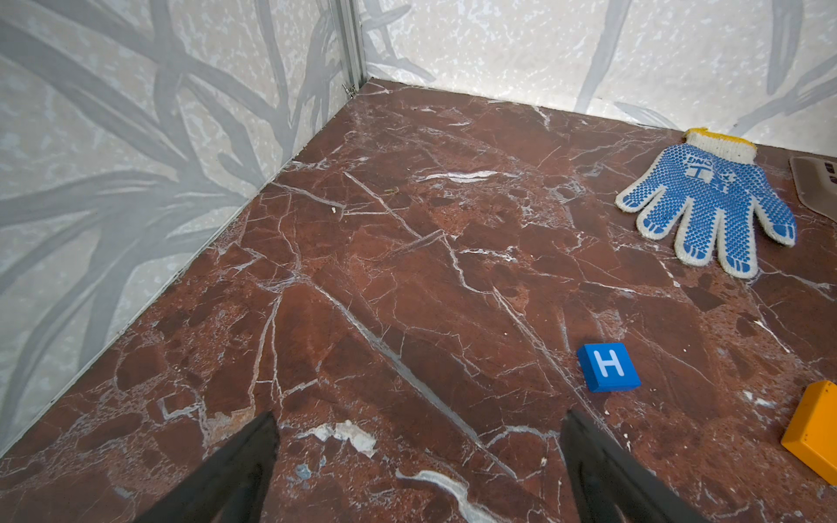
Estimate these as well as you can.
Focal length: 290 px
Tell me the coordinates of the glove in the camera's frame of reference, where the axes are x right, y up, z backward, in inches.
(12.9, 3.3, -13.1)
